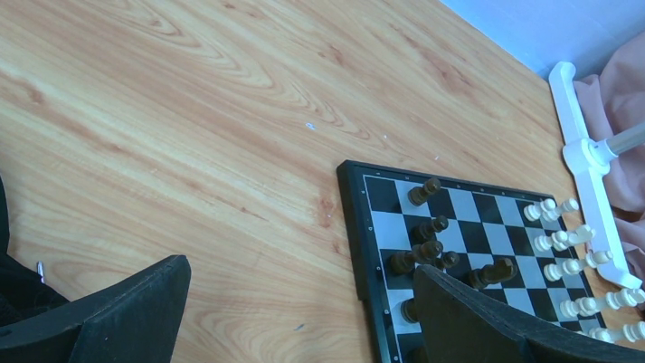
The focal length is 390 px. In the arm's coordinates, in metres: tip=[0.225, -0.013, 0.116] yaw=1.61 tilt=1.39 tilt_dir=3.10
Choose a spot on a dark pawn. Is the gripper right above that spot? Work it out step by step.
Dark pawn: at (418, 195)
Spot straight below the gripper: (223, 329)
Error right in the picture: about 0.145 m
Error up in the picture: about 0.123 m
Picture right, in the arm's axes = (cos(yaw), sin(yaw)) = (cos(1.61), sin(1.61)) = (-0.039, 0.999)
Picture up, in the arm's axes = (-sin(yaw), cos(yaw)) = (-0.999, -0.039)
Move = error right * picture right + error up * picture up = 0.145 * (-0.039, 0.999) + 0.123 * (-0.999, -0.039) = (-0.129, 0.140) m
Target = tip + move = (0.225, -0.013) + (-0.129, 0.140) = (0.096, 0.127) m
Length of the move = sqrt((-0.129)^2 + 0.140^2) = 0.190 m
Lined up (within 0.02 m)? 0.190 >= 0.02, so no
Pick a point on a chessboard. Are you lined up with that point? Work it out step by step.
Chessboard: at (490, 233)
Spot straight below the gripper: (223, 329)
Error right in the picture: about 0.236 m
Error up in the picture: about 0.113 m
Picture right, in the arm's axes = (cos(yaw), sin(yaw)) = (cos(1.61), sin(1.61)) = (-0.039, 0.999)
Picture up, in the arm's axes = (-sin(yaw), cos(yaw)) = (-0.999, -0.039)
Move = error right * picture right + error up * picture up = 0.236 * (-0.039, 0.999) + 0.113 * (-0.999, -0.039) = (-0.122, 0.231) m
Target = tip + move = (0.225, -0.013) + (-0.122, 0.231) = (0.103, 0.218) m
Length of the move = sqrt((-0.122)^2 + 0.231^2) = 0.261 m
Lined up (within 0.02 m)? 0.261 >= 0.02, so no
